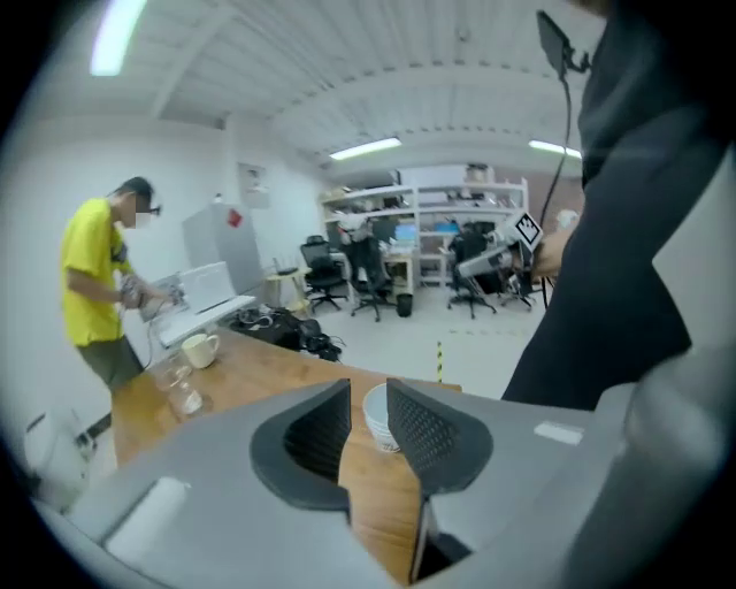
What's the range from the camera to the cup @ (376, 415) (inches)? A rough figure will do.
10 in
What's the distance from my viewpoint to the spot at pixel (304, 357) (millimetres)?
489 mm
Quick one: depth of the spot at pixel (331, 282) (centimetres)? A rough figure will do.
256 cm
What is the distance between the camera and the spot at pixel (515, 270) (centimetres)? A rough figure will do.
28 cm
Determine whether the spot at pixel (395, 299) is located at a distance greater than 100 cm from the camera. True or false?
true
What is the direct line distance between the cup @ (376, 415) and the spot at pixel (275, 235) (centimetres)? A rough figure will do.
264 cm
